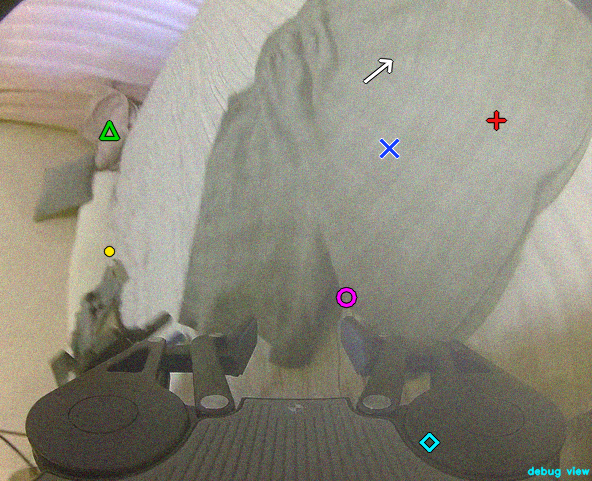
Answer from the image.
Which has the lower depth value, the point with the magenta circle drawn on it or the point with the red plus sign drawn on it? point with the red plus sign drawn on it
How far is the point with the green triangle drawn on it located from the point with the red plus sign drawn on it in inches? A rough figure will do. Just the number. 72
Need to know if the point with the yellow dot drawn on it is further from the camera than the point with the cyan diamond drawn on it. Yes.
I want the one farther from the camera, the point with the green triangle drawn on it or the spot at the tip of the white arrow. point with the green triangle drawn on it
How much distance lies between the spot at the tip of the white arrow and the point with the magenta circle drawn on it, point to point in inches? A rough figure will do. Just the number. 8
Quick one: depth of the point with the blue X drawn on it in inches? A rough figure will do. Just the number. 7
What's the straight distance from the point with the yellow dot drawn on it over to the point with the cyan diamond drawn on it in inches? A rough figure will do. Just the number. 55
